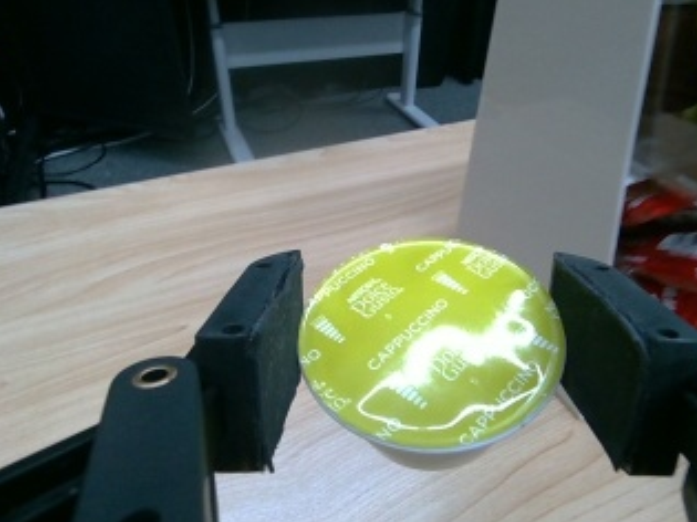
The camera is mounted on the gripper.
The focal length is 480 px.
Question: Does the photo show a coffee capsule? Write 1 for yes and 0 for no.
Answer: 1

